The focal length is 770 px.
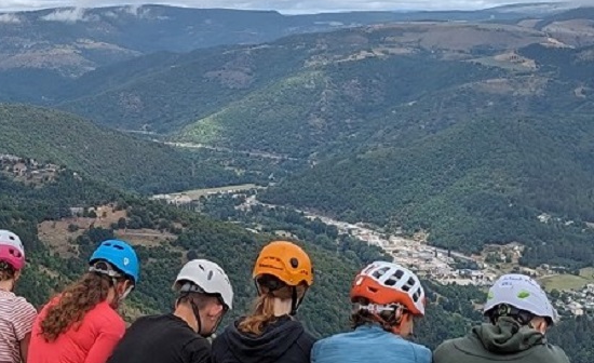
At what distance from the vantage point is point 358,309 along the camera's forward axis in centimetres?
740

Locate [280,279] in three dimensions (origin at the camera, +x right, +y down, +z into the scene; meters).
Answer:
(-0.17, 0.94, 7.30)

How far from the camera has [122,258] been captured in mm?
8287

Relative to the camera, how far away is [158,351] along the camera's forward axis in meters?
7.62

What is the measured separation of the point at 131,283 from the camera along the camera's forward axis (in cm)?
864

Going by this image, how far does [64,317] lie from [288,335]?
8.09ft

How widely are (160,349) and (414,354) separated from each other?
8.28 ft

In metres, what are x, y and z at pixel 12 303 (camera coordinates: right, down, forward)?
(-3.38, 1.45, 8.80)

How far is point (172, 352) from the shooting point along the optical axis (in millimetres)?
7616

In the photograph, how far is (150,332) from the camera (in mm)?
7756

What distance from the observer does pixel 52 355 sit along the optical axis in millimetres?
7999

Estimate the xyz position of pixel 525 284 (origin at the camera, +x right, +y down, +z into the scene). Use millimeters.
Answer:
(2127, 982, 7438)

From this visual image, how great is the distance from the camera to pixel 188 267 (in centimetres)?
812

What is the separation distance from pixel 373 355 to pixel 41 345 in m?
3.62

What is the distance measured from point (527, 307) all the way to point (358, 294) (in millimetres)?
1515

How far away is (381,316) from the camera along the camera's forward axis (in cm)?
736

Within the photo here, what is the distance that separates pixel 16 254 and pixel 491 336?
5889 millimetres

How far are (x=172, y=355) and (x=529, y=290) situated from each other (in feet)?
11.5
